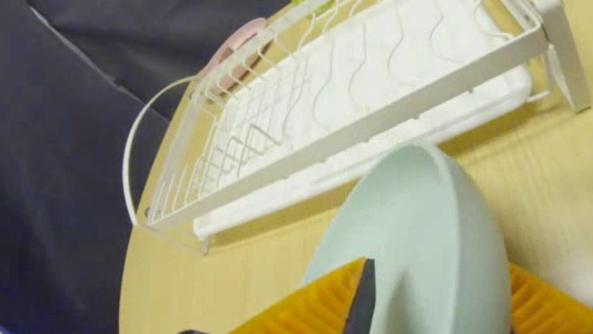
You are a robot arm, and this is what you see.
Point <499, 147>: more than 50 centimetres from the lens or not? No.
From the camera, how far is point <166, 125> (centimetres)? 115 centimetres from the camera.
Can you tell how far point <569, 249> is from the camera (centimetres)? Looks like 13 centimetres.
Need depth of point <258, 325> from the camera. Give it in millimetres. Roughly 104 millimetres from the viewpoint.
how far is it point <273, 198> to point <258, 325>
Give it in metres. approx 0.21 metres
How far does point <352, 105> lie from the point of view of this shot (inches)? Close to 12 inches.
